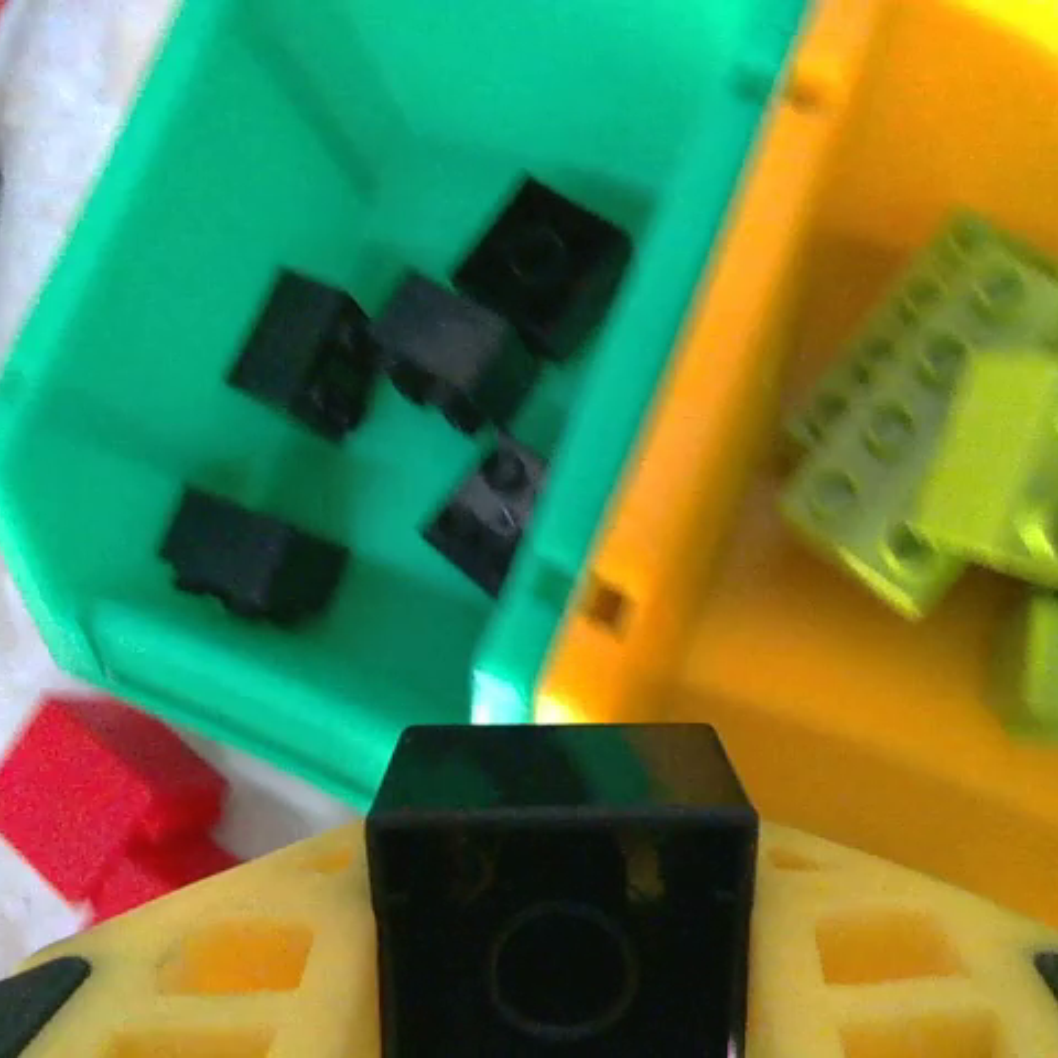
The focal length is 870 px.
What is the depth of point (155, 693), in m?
0.194
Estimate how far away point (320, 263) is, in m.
0.226
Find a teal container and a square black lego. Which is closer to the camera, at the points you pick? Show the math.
Teal container: pixel (340, 142), depth ~ 21.8 cm
Square black lego: pixel (560, 869), depth ~ 7.0 cm
Depths: 7.0 < 21.8
Closer: square black lego
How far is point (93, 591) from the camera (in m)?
0.189
